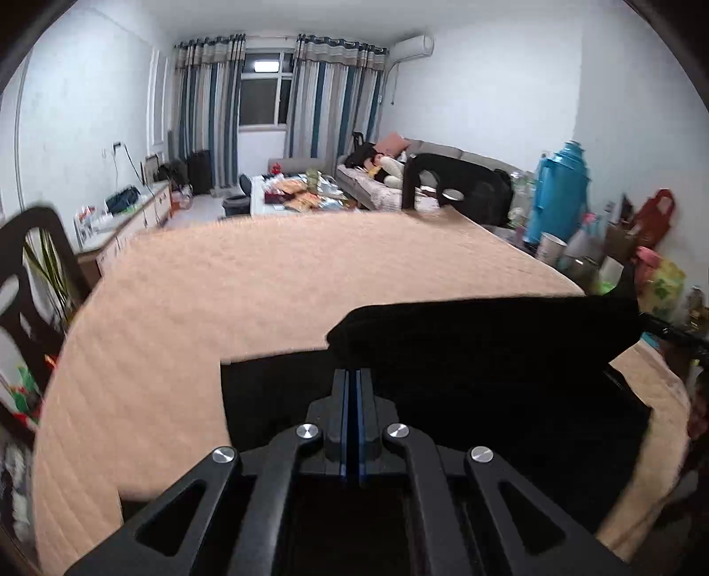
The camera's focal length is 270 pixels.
When you look at this picture and think about how far things are from the camera, which would you say is nearer, the surface at [410, 152] or the surface at [122, 290]? Answer: The surface at [122, 290]
How far apart are the surface at [295, 261] and the surface at [410, 152] in real space, point to point? [feet] Answer: 10.4 feet
For the surface at [204, 133] and the surface at [252, 326], whose distance to the camera is larger? Answer: The surface at [204, 133]
I want to know how far the surface at [395, 92] is from the camera. [feet] Answer: 10.4 feet
Estimate the depth separation of the surface at [443, 117] relative to the surface at [295, 261]. [feet] Answer: 6.9 feet
